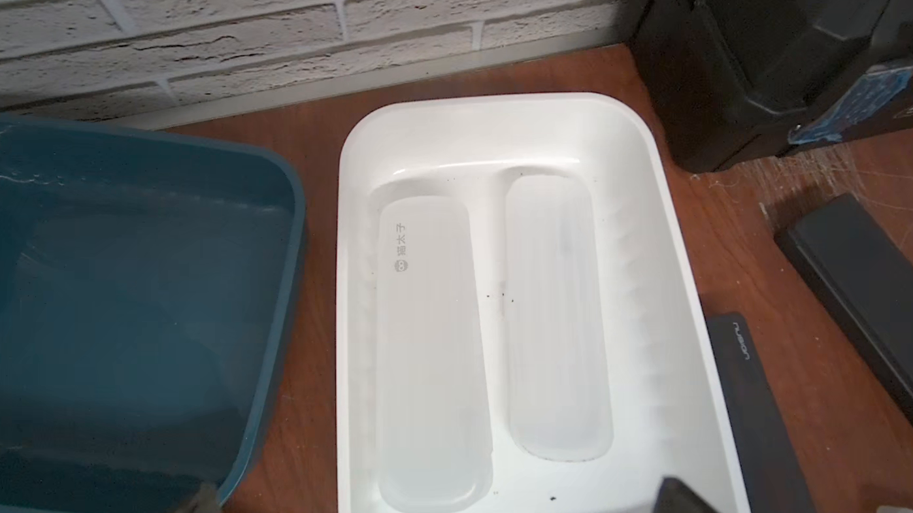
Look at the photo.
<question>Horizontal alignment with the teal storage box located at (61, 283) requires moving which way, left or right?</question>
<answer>left</answer>
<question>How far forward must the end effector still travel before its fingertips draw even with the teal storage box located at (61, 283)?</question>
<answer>263 mm</answer>
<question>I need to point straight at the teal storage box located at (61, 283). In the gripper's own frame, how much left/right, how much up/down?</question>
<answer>left 329 mm and down 111 mm</answer>
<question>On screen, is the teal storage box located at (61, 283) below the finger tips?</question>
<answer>no</answer>
